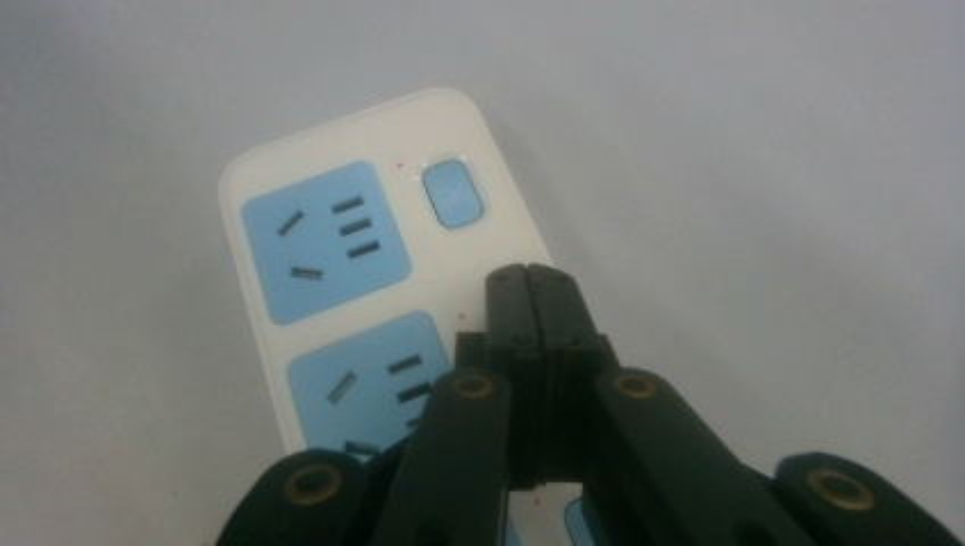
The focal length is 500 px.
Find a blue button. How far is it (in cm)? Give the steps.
Pixel: (447, 178)
Edge pixels: (433, 202), (471, 186)
Size in the image = √((471 - 433)² + (202 - 186)²) = 41 px
Actual size ≈ 1.0 cm
Distance from the camera = focal length × actual size / size in the image = 500 × 1.0 / 41 = 12.2 cm
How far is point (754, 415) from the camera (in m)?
0.136
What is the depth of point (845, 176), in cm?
15.8
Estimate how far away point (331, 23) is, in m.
0.174
